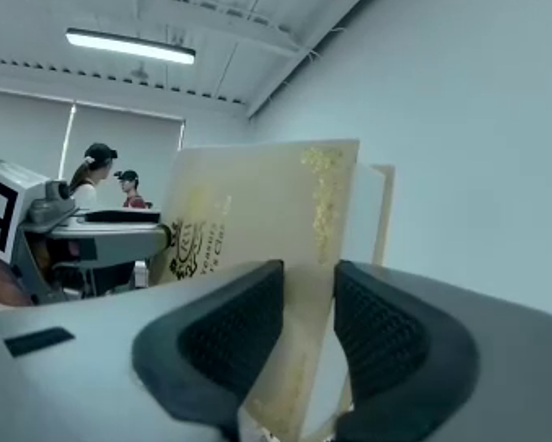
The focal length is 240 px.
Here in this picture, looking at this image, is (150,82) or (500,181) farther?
(150,82)

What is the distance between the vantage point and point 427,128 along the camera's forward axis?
0.95 metres

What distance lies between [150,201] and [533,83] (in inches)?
161.80

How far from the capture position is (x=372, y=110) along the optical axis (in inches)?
51.08

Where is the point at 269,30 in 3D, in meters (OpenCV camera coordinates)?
(-0.110, -1.668, 1.759)

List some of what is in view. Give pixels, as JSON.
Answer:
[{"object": "book", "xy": [264, 256]}]

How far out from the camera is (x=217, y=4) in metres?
1.49

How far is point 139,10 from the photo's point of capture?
1.38m

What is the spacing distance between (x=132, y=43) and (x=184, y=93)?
1.86 meters

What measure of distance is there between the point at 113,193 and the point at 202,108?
1826 millimetres

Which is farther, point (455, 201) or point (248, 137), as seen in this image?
point (248, 137)

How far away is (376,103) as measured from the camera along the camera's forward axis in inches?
49.37

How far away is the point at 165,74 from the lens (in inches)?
107.67

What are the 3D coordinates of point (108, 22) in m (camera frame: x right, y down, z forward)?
(-1.730, -1.733, 1.659)

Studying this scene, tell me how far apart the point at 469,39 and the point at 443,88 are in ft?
0.84

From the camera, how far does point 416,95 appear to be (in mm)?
981

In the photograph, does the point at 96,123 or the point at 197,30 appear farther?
the point at 96,123

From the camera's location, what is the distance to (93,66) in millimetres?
2505
